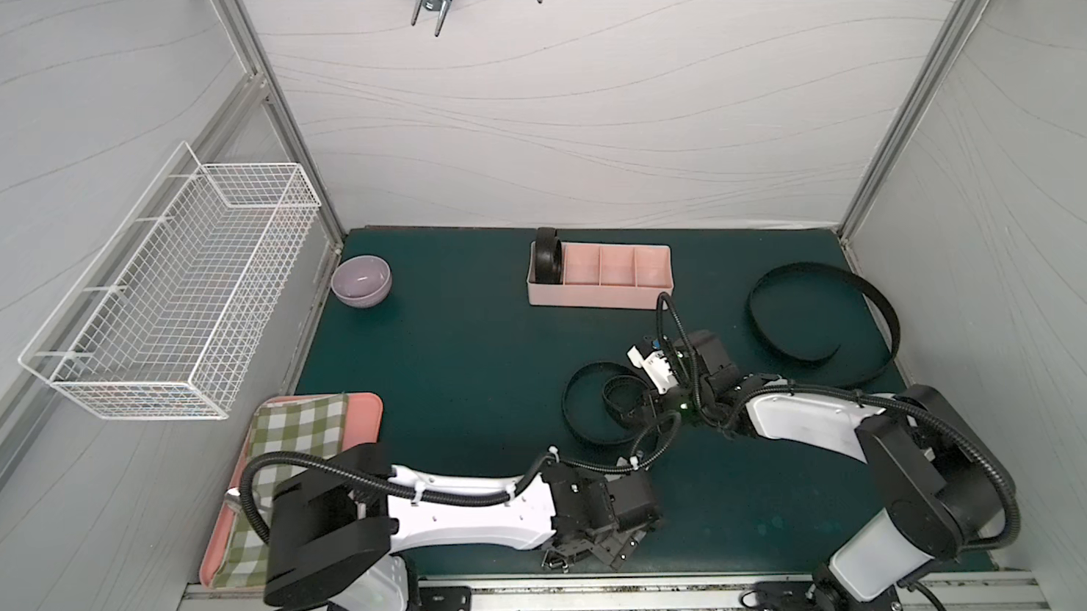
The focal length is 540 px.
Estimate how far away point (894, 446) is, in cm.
47.8
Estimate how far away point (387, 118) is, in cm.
103.2
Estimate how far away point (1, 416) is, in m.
0.517
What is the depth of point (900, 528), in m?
0.498
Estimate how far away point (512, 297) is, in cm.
109.3
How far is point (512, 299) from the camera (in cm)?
110.0
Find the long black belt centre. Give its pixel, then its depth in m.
(548, 255), 1.029 m
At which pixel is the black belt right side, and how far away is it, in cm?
(888, 312), 107.8 cm
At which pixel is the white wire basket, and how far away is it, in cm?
(175, 310), 70.1 cm
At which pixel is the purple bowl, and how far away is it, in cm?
(360, 281), 109.9 cm
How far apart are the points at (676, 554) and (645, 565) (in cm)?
5.0
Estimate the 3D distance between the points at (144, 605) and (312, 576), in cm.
48.9
